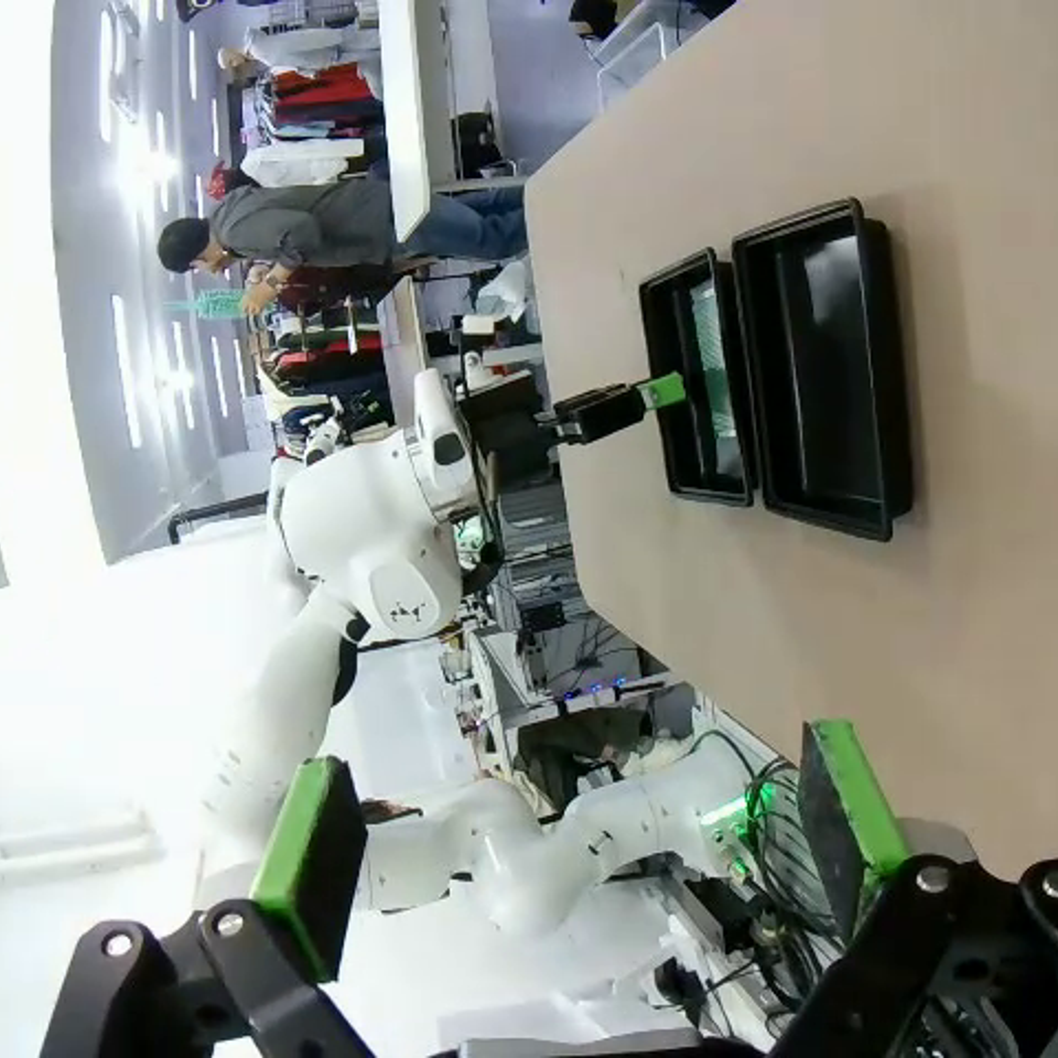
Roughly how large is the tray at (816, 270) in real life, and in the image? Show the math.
True size ≈ 19.2 cm
Opposite edges: (806, 213), (846, 533)
Size in pixels = √((846 - 806)² + (533 - 213)²) = 322 px
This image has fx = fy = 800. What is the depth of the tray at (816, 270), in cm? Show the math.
Distance = focal length · true size / size in pixels = 800 · 19.2 / 322 = 47.7 cm
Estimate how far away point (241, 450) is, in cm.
672.3
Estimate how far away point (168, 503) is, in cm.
471.7
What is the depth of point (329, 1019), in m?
0.074
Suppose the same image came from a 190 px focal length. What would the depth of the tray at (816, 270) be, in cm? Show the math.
Distance = focal length · true size / size in pixels = 190 · 19.2 / 322 = 11.3 cm
